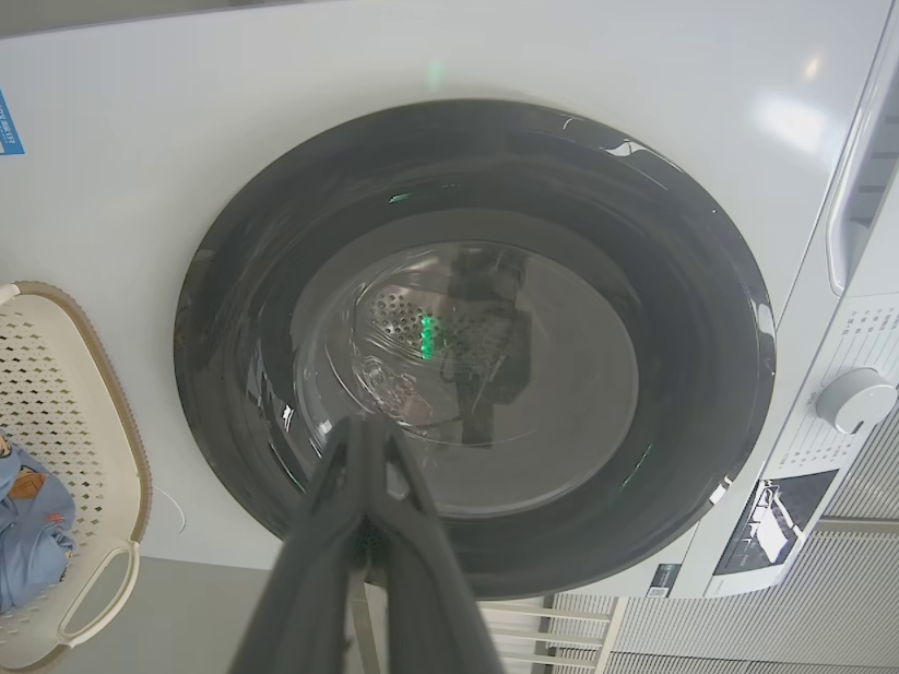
Hit the dial from its left side, as seen in the image: would it move toward the picture's middle? Answer: no
To tow the dial closer to the centre of the photo, which side of it should the rope be tied to, left or right? Answer: left
